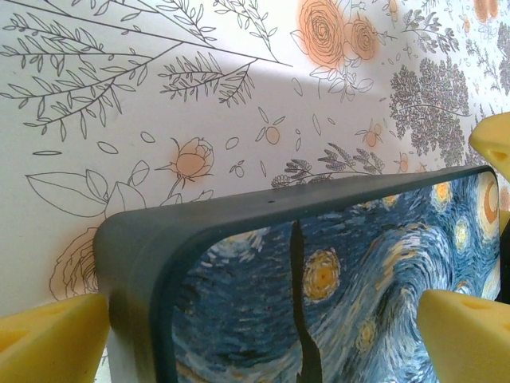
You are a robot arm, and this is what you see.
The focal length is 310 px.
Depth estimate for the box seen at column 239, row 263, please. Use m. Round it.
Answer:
0.06 metres
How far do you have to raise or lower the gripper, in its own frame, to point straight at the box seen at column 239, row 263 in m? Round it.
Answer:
Up by 0.03 metres
